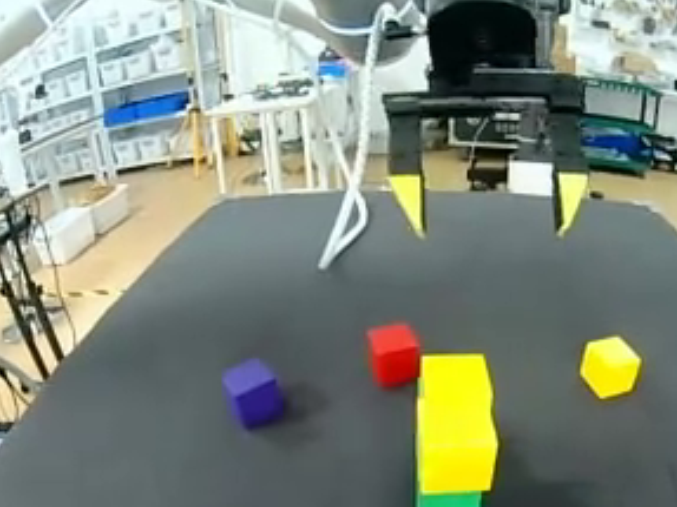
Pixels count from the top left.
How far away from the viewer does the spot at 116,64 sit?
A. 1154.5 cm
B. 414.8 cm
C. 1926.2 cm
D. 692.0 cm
B

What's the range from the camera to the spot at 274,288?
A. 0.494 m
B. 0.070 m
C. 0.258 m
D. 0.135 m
A

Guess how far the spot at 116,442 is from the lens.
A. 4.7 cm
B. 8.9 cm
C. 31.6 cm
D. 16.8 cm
C

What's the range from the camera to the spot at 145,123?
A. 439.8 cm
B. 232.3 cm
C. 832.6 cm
A

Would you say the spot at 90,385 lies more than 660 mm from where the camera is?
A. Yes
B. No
B

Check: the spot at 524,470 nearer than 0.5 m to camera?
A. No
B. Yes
B

